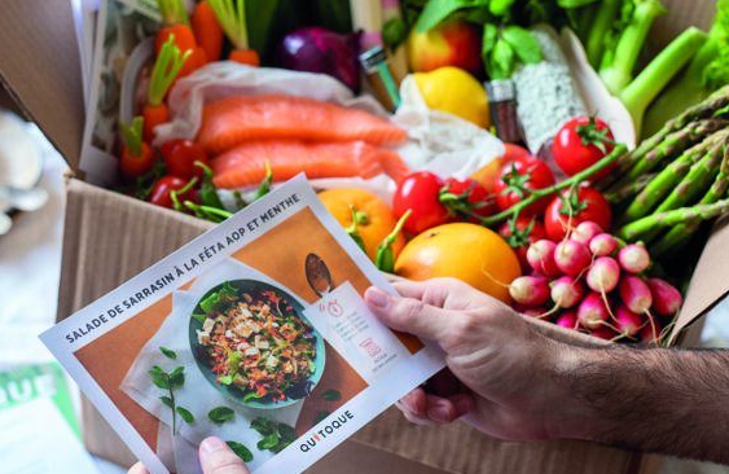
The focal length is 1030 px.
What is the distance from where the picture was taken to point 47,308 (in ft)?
4.07

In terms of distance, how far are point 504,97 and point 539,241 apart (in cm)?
23

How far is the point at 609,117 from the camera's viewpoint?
121cm

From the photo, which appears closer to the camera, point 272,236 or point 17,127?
point 272,236

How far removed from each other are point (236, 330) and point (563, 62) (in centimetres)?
57

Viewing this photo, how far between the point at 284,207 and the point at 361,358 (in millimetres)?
150

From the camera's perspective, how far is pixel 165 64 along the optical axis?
1.13m

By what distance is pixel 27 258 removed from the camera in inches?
50.6

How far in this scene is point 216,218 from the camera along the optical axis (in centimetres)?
108

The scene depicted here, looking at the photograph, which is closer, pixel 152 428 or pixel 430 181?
pixel 152 428

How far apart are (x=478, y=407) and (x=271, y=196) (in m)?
0.28

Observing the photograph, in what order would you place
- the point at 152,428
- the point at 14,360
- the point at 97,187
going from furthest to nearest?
1. the point at 14,360
2. the point at 97,187
3. the point at 152,428

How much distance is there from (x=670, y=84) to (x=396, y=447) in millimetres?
582

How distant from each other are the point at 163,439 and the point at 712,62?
30.0 inches

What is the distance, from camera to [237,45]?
126cm

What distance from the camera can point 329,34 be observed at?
124 centimetres

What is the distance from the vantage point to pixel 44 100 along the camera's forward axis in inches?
39.0

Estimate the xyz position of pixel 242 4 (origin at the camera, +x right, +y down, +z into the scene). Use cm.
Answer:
(-15, -28, 123)

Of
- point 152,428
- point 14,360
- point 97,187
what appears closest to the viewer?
point 152,428

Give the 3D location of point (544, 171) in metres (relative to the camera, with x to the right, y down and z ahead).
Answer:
(0.19, -0.07, 1.12)

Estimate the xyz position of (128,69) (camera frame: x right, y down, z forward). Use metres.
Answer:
(-0.26, -0.19, 1.12)

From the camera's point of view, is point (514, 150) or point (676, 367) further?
point (514, 150)

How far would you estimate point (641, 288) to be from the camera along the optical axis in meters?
1.00
